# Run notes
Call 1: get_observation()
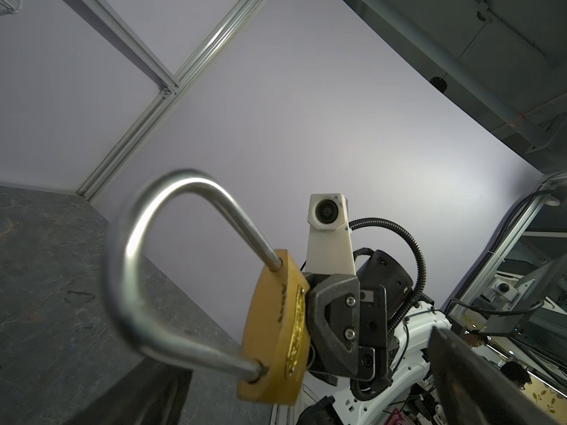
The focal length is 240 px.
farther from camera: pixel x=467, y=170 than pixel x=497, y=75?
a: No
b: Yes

a: No

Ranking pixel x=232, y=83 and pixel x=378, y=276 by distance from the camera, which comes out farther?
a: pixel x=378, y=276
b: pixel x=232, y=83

b: pixel x=232, y=83

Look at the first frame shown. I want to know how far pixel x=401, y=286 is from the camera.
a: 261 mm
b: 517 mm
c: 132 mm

a: 261 mm

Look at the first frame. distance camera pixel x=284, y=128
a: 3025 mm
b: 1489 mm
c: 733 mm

c: 733 mm

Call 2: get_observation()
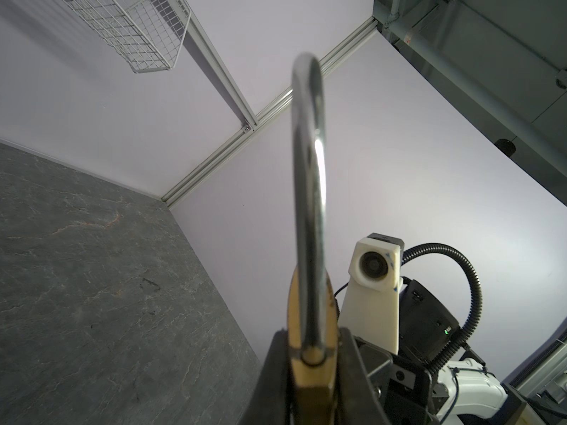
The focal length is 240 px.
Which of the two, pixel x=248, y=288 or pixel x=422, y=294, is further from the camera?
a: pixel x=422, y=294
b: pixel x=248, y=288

b: pixel x=248, y=288

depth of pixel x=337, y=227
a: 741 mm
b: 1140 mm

a: 741 mm

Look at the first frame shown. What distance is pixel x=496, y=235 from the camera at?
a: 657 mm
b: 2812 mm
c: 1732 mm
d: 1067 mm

a: 657 mm

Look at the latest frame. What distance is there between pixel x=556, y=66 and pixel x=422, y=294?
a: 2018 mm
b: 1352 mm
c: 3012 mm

c: 3012 mm

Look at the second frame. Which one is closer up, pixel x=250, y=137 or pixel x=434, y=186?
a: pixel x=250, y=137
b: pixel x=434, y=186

b: pixel x=434, y=186

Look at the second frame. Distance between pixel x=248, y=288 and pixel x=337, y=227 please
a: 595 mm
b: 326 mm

b: 326 mm

